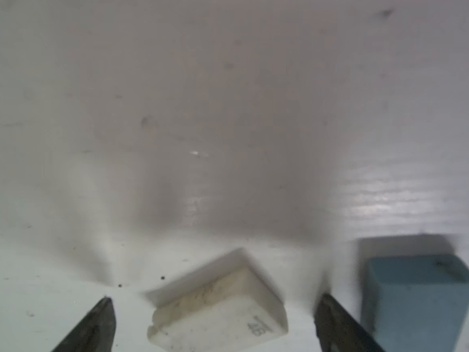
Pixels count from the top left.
Sideways move to line up with the off-white eraser near <228, 316>, please. Tell me briefly.
=> Approximately 4 mm to the right.
please estimate depth for the off-white eraser near <228, 316>
Tell me briefly.
=> 91 mm.
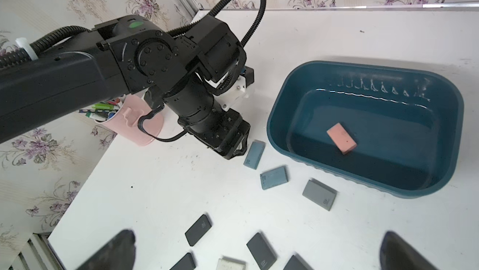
Sideways move to line up with the pink eraser near <338, 134>, please. Tell me briefly.
=> Approximately 137 mm to the right.
please estimate depth for the pink eraser near <338, 134>
Tell me briefly.
=> 398 mm.
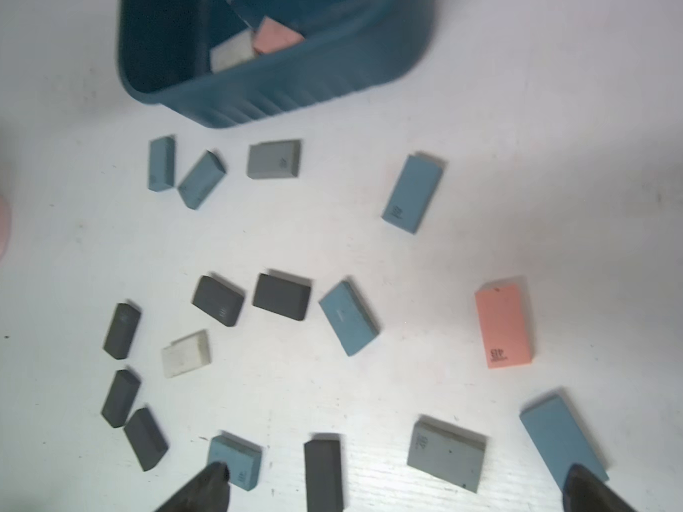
Sideways move to line up with the grey eraser near <274, 158>, please. Tell me briefly.
=> Approximately 93 mm to the left.
please estimate depth for the grey eraser near <274, 158>
Tell me briefly.
=> 266 mm.
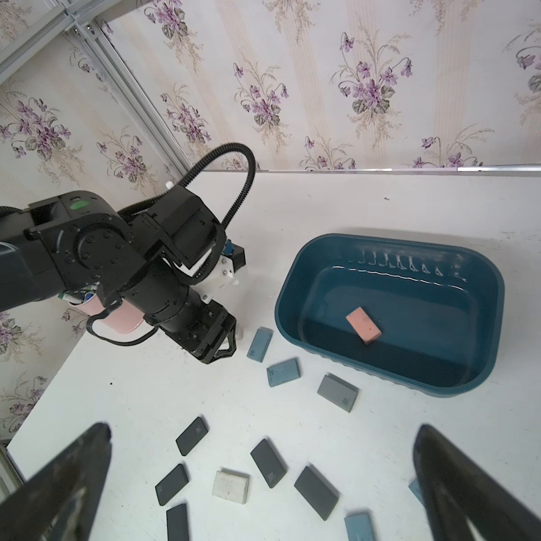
Sideways move to line up with the white eraser near <230, 483>, please. Tell me briefly.
=> Approximately 33 mm to the left.
please estimate depth for the white eraser near <230, 483>
Tell me briefly.
=> 380 mm.
